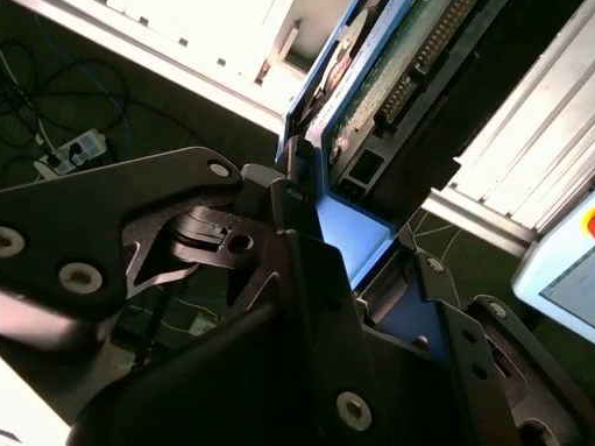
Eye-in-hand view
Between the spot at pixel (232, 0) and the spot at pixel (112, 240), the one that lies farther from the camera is the spot at pixel (232, 0).
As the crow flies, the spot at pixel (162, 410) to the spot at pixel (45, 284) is 2.4cm.
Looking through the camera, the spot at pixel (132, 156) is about 140.8cm away.
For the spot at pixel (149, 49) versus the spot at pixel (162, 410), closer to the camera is the spot at pixel (162, 410).
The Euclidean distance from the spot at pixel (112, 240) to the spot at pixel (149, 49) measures 41.8cm.
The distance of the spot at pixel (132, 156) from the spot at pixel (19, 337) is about 143.8cm.
